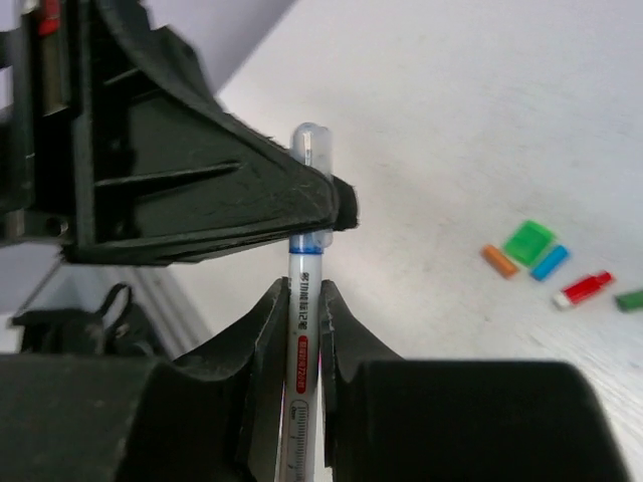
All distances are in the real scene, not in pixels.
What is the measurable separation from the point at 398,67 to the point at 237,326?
424mm

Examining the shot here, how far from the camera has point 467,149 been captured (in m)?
0.37

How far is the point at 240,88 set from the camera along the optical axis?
56.3cm

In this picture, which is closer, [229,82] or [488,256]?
[488,256]

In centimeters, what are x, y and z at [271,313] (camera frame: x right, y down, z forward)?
(-1.4, 1.8, 10.8)

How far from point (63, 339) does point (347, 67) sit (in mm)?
425

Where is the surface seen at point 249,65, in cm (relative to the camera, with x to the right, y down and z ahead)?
(-10.6, -26.5, 57.2)

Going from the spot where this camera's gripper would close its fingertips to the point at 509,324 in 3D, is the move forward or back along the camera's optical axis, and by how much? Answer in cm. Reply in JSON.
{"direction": "forward", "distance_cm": 15.2}

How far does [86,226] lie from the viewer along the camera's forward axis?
0.12 meters

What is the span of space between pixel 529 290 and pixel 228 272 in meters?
0.31

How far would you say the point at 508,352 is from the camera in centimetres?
29.5

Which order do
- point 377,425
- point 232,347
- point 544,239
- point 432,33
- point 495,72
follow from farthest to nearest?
point 432,33 > point 495,72 > point 544,239 > point 232,347 > point 377,425

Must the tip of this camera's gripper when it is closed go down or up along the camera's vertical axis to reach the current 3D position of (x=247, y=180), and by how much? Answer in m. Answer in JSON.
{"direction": "up", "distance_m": 0.037}

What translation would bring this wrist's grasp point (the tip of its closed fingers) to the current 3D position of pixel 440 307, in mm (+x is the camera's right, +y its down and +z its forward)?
(106, 35, 181)

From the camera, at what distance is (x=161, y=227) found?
0.420 feet

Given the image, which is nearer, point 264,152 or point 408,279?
point 264,152

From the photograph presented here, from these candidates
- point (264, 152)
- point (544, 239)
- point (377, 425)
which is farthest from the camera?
point (544, 239)

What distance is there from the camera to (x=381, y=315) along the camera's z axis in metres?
0.35

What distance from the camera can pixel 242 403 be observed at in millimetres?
60

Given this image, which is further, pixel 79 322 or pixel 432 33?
pixel 432 33

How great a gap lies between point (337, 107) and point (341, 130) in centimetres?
3.4

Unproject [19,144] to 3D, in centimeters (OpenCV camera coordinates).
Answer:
(-9.7, -3.3, 12.5)

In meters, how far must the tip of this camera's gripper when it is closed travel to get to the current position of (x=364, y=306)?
0.22

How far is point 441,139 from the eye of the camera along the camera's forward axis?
38.6 centimetres

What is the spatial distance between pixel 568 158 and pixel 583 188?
0.100ft

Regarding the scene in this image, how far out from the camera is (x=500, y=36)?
1.299ft

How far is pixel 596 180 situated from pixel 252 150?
305 millimetres
